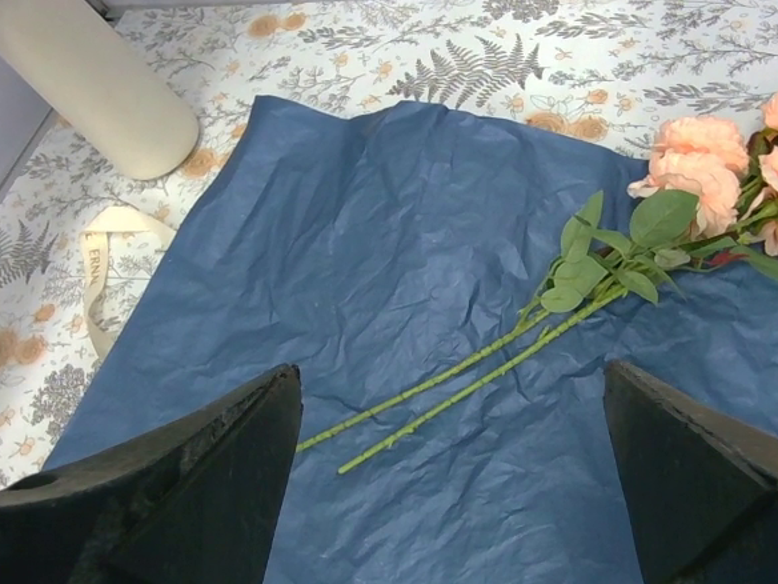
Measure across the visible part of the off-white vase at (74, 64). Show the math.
Physical size ≈ 8.5 cm
Edge pixels: (42, 97), (111, 28)
Apparent size = √((111 - 42)² + (97 - 28)²) = 98 px
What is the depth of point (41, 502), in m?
0.06
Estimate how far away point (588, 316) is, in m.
0.41
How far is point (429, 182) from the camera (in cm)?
45.8
